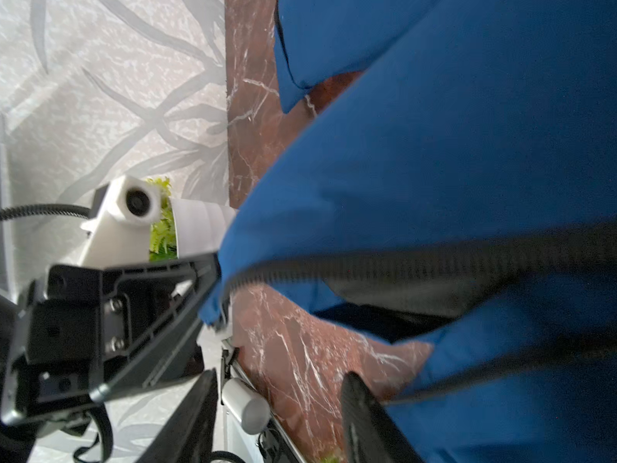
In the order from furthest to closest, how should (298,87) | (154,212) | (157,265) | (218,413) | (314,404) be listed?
(218,413), (314,404), (298,87), (154,212), (157,265)

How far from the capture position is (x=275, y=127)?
333 millimetres

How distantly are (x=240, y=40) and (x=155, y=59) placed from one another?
0.566 feet

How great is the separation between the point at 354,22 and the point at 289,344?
0.316 meters

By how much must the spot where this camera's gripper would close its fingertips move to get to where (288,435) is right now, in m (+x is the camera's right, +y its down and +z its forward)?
(-0.015, 0.207, 0.256)

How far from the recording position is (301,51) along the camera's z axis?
0.761ft

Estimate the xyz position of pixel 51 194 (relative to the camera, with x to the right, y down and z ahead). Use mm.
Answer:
(-415, -56, 368)

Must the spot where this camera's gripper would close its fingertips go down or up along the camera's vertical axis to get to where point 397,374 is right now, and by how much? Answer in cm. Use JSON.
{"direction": "down", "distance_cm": 5.1}

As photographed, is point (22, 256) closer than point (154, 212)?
No

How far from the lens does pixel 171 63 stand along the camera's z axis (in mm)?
455

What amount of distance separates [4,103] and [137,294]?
44.3 centimetres

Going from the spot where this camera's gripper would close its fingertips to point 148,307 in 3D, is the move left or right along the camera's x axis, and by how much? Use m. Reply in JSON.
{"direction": "left", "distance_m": 0.083}

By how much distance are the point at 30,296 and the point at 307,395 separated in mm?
282

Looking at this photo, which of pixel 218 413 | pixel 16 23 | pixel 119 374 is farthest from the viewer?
pixel 218 413

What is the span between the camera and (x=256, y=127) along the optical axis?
0.374 metres

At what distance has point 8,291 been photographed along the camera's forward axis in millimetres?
341

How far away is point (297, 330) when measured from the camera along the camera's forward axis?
31.9cm

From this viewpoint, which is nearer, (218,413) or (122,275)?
(122,275)

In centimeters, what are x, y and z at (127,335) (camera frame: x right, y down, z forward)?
(-10.0, 5.4, 13.1)

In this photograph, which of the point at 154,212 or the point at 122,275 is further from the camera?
the point at 154,212

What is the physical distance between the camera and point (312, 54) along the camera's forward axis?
222 millimetres

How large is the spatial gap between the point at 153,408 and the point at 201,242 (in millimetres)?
401

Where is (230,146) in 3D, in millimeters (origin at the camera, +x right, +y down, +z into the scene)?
(-143, -143, 458)

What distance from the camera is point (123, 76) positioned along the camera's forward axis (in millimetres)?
413

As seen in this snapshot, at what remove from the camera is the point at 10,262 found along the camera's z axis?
1.129 ft

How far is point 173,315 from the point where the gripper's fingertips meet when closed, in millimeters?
67

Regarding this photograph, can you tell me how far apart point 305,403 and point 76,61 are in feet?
1.912
